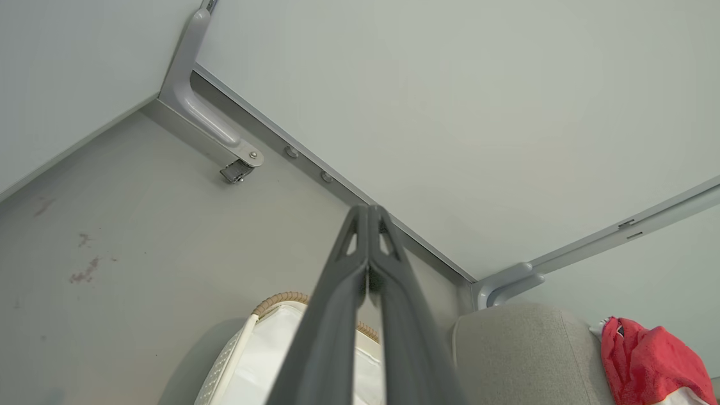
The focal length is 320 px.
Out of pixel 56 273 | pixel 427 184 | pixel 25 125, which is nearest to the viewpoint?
pixel 25 125

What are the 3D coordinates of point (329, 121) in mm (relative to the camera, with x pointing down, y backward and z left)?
(-174, -660, 63)

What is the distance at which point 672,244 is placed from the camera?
733mm

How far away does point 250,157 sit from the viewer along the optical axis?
23.59 inches

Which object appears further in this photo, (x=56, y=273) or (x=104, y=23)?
(x=56, y=273)

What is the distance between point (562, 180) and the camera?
670 millimetres

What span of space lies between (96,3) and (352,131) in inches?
18.26

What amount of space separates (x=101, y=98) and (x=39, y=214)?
0.185m

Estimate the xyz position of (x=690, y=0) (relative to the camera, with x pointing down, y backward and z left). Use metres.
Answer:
(-0.299, -0.420, -0.491)

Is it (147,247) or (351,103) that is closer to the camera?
(147,247)

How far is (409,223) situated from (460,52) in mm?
431

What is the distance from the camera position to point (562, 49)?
19.77 inches

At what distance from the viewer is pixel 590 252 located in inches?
31.17

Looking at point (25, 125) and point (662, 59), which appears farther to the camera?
point (662, 59)

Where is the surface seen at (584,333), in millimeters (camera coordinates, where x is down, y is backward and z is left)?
(234, -547, -402)

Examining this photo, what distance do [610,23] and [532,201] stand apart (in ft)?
1.236

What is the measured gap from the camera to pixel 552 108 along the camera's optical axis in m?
0.572

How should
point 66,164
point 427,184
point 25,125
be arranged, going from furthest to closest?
point 427,184 → point 66,164 → point 25,125

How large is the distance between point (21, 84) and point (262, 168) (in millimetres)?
464

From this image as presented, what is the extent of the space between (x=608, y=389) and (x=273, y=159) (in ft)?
2.508

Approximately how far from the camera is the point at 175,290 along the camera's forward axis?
1.530 feet

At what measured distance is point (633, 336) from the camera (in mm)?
502

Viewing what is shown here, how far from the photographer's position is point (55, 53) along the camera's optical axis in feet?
0.849
